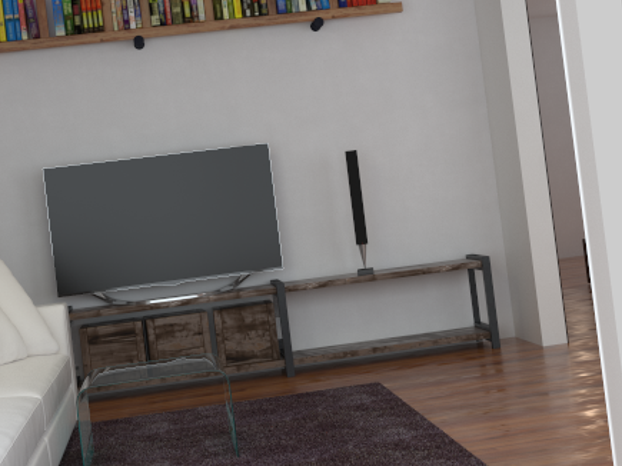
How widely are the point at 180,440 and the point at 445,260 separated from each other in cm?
256

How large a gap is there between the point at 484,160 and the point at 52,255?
251 cm

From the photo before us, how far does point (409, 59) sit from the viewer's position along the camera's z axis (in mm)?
7276

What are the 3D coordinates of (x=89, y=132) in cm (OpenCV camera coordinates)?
(-124, -56, 707)

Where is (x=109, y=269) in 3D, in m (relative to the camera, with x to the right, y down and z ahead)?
(-1.09, 0.20, 6.90)

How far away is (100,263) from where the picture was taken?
6.90 metres

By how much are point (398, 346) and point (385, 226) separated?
74 centimetres

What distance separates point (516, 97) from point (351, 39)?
1054mm

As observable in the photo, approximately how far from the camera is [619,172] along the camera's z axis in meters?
2.27

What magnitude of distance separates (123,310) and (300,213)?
116 cm

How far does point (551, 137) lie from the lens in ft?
43.0

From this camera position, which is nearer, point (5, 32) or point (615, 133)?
point (615, 133)

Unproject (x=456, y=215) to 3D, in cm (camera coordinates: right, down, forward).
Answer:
(84, -10, 732)

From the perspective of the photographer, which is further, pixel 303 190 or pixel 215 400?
pixel 303 190

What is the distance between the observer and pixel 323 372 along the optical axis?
22.5ft

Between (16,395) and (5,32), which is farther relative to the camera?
(5,32)

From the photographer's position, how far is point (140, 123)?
7101 millimetres

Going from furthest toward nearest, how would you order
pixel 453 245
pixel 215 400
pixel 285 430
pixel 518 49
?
pixel 453 245 > pixel 518 49 > pixel 215 400 > pixel 285 430

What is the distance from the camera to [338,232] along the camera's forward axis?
7.24m

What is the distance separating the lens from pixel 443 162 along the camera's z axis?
7.31m

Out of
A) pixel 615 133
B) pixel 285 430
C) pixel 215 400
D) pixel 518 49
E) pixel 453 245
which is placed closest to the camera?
pixel 615 133

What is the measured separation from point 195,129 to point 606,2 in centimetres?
502

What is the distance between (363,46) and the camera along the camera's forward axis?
285 inches
